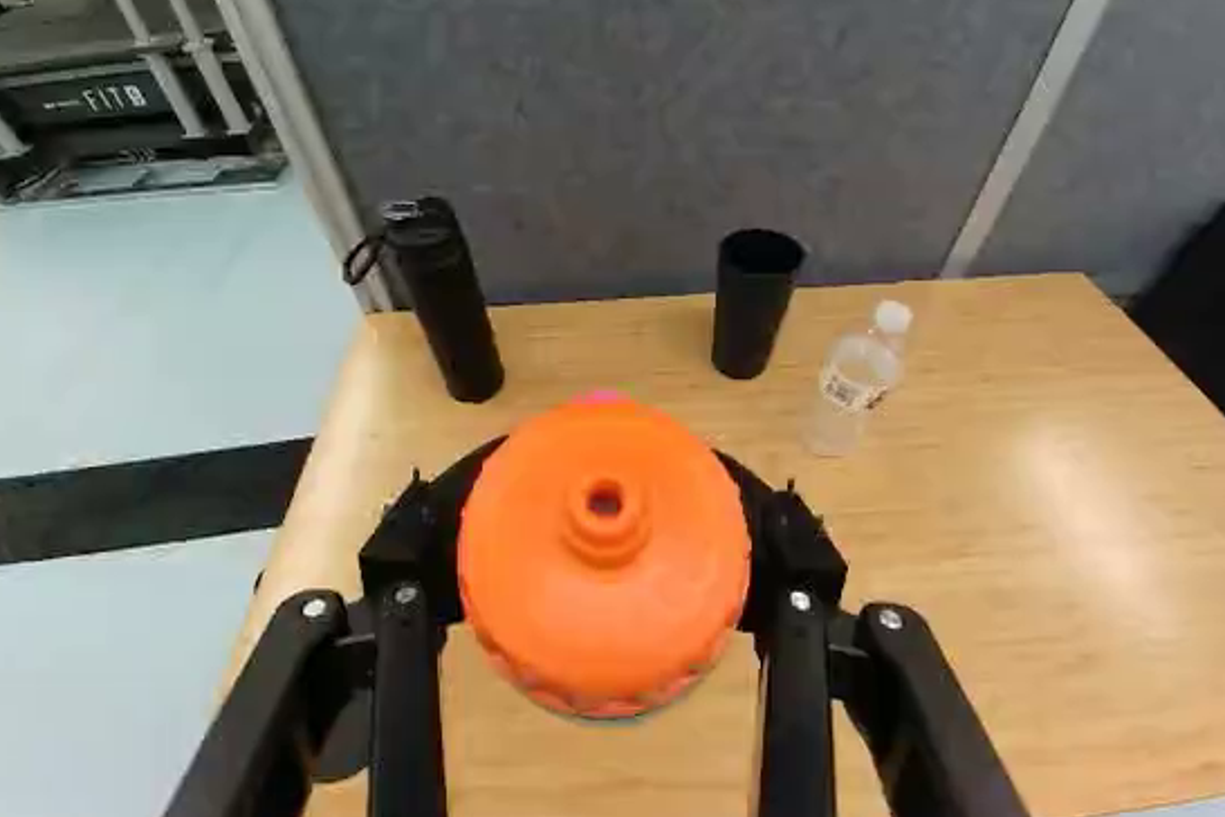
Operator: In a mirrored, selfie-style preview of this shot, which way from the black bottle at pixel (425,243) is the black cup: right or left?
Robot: left
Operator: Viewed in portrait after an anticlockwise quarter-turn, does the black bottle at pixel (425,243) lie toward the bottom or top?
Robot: bottom
